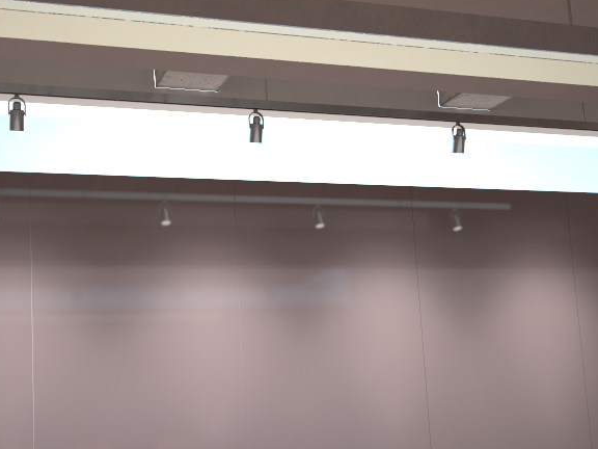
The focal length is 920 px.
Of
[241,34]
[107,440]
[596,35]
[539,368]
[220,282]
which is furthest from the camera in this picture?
[539,368]

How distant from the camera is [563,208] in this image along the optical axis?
8.33 metres

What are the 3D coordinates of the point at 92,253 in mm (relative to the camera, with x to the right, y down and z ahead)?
(-1511, 209, 6687)

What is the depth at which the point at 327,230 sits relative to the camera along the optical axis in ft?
24.4

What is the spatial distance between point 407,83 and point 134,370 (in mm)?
2857

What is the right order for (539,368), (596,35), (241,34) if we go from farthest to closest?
(539,368) > (596,35) > (241,34)

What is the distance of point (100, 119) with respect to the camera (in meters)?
7.26

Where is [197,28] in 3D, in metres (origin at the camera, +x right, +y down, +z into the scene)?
(-0.31, -0.60, 2.84)

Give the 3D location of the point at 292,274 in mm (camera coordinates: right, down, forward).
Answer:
(-54, 397, 7235)

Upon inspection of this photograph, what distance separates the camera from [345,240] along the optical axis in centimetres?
747

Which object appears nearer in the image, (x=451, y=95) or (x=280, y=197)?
(x=280, y=197)

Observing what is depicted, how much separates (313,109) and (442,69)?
2.85 m

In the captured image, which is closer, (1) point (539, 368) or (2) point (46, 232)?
(2) point (46, 232)

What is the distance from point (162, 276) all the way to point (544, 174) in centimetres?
391

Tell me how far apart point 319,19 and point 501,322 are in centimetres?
534

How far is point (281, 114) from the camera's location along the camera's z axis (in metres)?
7.78

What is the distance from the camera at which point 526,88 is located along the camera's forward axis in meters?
5.74

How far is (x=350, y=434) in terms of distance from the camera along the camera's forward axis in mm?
7135

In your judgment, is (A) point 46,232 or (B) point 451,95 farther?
(B) point 451,95

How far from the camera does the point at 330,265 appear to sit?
7.38 meters

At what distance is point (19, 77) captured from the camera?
6.77 m

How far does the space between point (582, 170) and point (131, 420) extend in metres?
4.95

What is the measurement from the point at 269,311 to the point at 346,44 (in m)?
4.27
